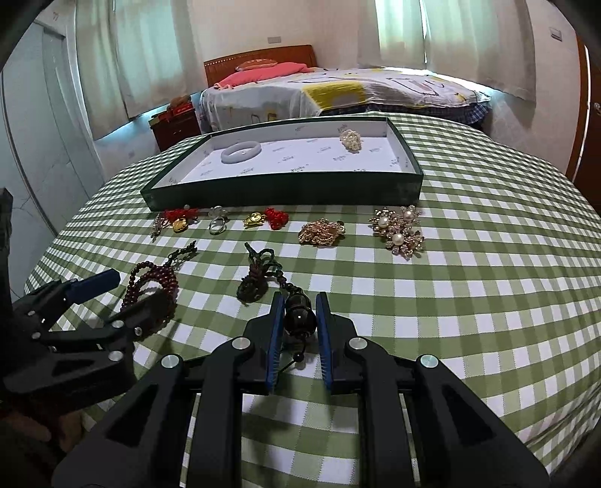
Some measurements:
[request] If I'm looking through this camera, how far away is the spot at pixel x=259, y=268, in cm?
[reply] 16.5 centimeters
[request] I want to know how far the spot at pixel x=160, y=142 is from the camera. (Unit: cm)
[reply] 175.3 centimeters
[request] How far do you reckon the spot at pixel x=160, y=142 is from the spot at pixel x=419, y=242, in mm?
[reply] 2330 millimeters
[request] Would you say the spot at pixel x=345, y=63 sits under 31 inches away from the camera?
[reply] No
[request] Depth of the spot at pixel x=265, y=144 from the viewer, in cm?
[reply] 37.6 centimeters
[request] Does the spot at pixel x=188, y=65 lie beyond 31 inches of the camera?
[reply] Yes
